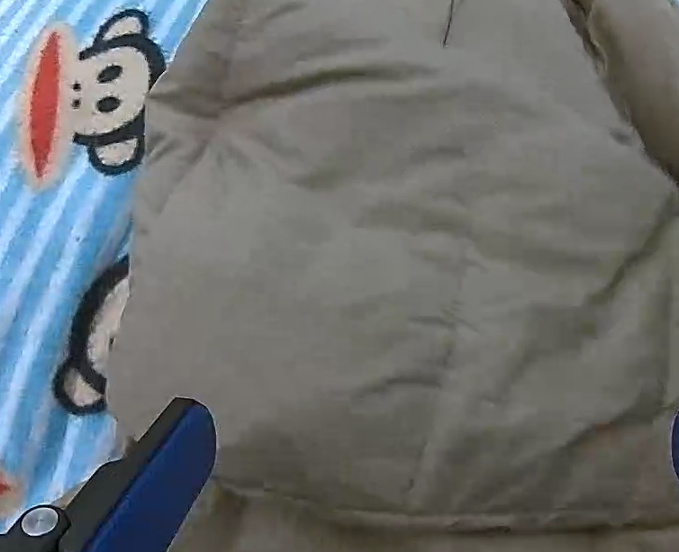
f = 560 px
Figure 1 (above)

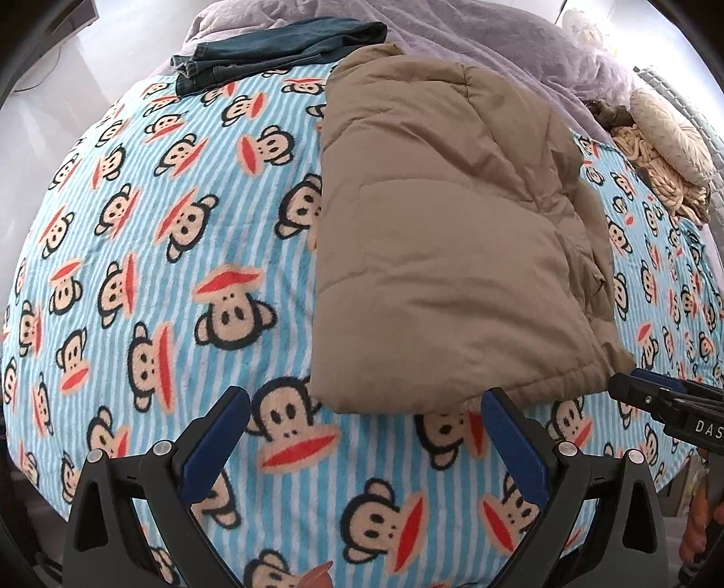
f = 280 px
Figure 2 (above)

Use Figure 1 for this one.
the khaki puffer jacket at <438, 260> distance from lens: 0.179 m
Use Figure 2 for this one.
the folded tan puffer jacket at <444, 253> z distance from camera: 0.129 m
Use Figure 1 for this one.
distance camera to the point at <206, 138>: 0.175 m
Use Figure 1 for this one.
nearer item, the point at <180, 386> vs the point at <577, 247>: the point at <180, 386>
